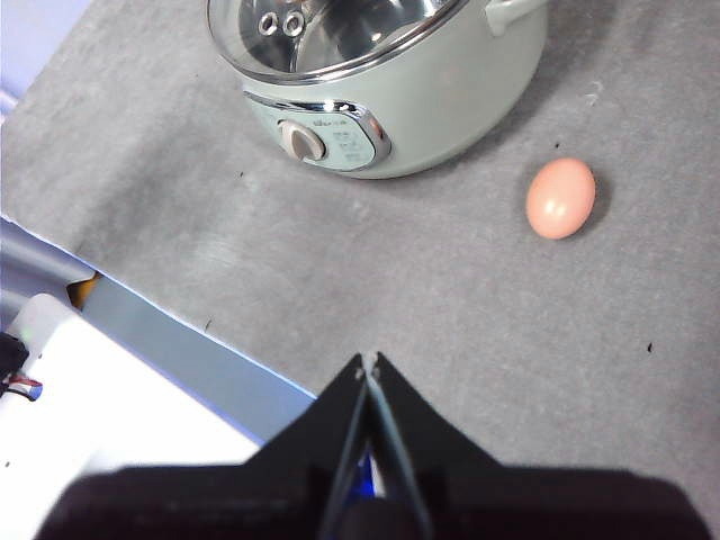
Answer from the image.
the pot located at (428, 101) depth from viewpoint: 34 centimeters
nearest to cam (the spot at pixel (75, 226)|the spot at pixel (696, 241)): the spot at pixel (696, 241)
the egg located at (561, 198) or the spot at pixel (378, 219) nearer camera: the egg located at (561, 198)
the spot at pixel (421, 290) depth: 39 centimeters
the spot at pixel (205, 200) distance from lens: 52 centimeters
the spot at pixel (680, 344) z distance from camera: 31 centimeters
